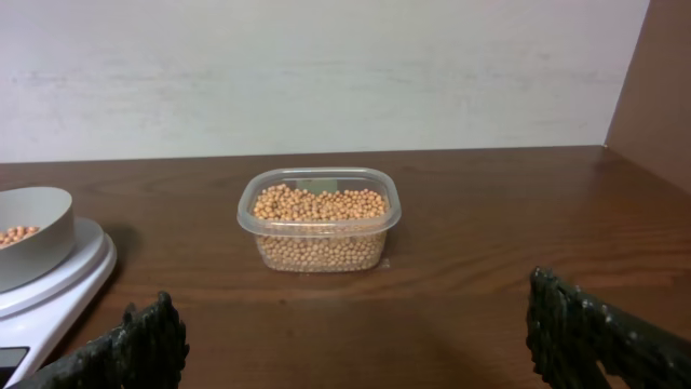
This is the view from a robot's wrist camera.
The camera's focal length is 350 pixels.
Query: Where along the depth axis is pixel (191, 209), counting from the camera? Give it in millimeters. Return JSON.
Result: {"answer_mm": 479}
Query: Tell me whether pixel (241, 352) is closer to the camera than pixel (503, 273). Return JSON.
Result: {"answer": true}
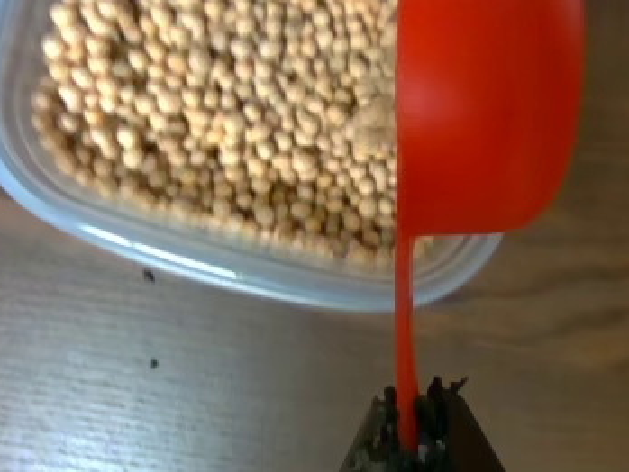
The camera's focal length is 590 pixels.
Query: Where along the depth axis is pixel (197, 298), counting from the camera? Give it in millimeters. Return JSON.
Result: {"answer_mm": 253}
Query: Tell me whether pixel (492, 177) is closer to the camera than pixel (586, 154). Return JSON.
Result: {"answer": true}
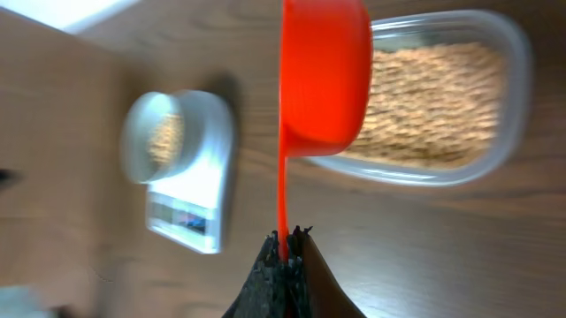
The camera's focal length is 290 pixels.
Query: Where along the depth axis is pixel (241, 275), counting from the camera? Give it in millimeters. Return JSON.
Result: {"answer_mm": 367}
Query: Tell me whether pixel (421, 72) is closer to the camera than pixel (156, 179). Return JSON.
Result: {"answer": true}
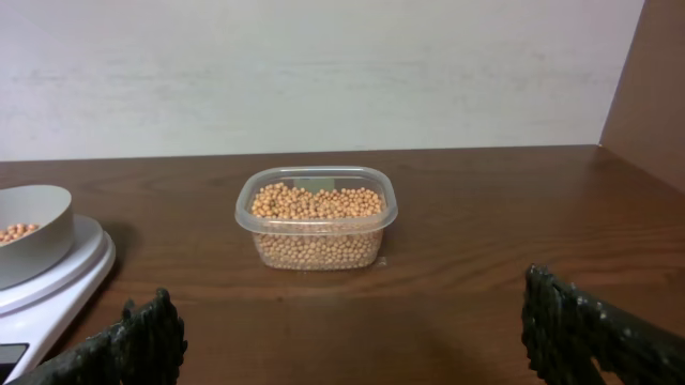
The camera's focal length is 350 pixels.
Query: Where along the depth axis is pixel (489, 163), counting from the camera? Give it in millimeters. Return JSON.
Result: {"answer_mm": 595}
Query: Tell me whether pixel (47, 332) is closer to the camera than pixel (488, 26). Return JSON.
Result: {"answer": true}
